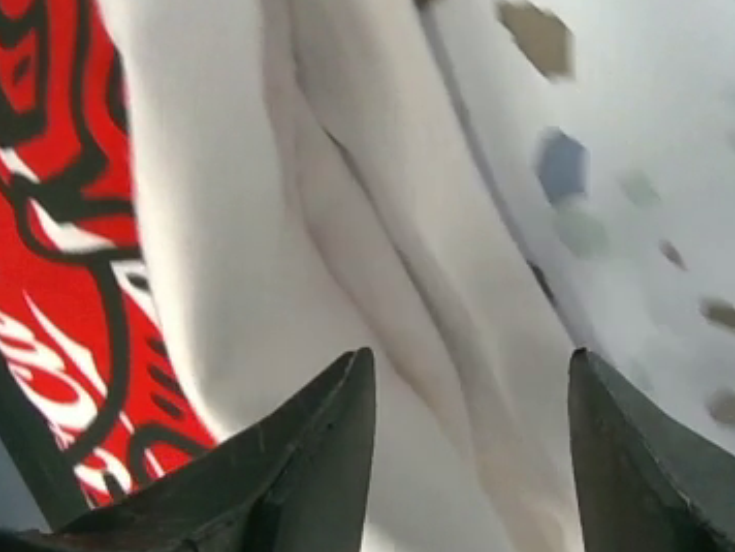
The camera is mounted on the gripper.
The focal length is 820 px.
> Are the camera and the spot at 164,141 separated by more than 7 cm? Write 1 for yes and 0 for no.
1
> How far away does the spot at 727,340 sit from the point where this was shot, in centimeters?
approx. 14.4 cm
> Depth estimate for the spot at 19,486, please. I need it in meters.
approx. 0.530 m
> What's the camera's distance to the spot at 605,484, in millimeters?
approx. 106 mm
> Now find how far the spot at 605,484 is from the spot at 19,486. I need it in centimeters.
approx. 50.0 cm
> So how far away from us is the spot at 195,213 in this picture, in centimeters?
approx. 14.2 cm
